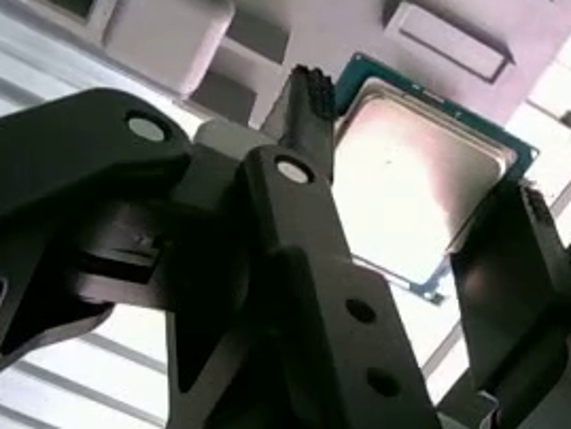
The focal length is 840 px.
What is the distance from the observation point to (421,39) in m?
0.36

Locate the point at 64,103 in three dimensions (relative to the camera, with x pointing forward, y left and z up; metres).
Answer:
(0.106, 0.027, 0.014)

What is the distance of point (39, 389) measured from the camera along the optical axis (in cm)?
50.2

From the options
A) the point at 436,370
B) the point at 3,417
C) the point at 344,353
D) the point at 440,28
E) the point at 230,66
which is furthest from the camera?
the point at 3,417

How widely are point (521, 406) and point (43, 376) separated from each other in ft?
1.37

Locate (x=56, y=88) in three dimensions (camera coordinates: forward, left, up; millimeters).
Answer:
(405, 107, 59)

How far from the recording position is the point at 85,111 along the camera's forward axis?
0.11m

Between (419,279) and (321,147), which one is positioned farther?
(419,279)

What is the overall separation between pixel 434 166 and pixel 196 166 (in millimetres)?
49

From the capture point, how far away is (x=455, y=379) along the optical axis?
1.552 feet

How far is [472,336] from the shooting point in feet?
0.46

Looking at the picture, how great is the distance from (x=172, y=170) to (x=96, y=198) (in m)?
0.01

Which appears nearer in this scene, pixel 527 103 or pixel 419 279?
pixel 419 279

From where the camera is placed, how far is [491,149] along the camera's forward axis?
144 mm

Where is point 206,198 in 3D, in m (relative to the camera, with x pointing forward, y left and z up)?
(0.109, 0.010, 0.002)

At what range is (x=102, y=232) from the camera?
0.10 meters

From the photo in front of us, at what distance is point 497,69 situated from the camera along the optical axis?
1.191 ft

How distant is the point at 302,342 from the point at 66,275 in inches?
1.47

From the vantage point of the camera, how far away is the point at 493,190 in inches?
5.83

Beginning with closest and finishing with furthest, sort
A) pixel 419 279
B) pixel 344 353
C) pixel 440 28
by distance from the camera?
1. pixel 344 353
2. pixel 419 279
3. pixel 440 28

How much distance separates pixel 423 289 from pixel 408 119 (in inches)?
1.41

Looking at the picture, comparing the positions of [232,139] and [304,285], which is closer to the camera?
[304,285]
